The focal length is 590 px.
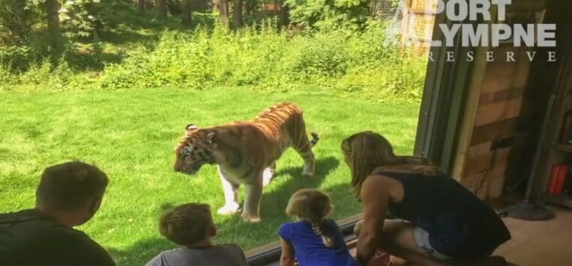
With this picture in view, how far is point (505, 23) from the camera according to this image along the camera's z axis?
126 inches

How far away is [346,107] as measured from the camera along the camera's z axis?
3225mm

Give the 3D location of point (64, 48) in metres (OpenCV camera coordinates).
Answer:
(-0.82, -0.31, 2.17)

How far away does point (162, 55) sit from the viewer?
2.50 meters

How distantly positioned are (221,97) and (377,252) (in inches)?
39.8

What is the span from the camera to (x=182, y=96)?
2.63m

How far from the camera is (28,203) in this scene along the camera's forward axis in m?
2.09

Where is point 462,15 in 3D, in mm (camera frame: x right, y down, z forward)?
(930, -621, 3111)

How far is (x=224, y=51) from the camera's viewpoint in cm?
270

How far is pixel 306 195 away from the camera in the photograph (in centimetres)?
223

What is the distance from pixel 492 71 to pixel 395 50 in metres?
0.54

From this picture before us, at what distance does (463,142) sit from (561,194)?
81cm

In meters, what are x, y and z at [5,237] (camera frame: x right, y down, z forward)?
(-0.69, 0.26, 1.46)

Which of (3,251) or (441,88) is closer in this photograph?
(3,251)

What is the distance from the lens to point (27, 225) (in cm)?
149

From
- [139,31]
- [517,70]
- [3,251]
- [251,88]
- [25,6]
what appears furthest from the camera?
[517,70]

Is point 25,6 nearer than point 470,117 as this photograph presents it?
Yes

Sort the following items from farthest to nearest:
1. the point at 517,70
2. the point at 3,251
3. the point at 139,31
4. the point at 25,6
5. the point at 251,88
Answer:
1. the point at 517,70
2. the point at 251,88
3. the point at 139,31
4. the point at 25,6
5. the point at 3,251

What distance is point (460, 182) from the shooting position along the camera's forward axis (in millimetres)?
3408

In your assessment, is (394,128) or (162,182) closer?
(162,182)

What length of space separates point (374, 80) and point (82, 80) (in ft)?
5.53

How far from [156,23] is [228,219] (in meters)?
0.92

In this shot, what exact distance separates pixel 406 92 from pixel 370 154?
3.83ft
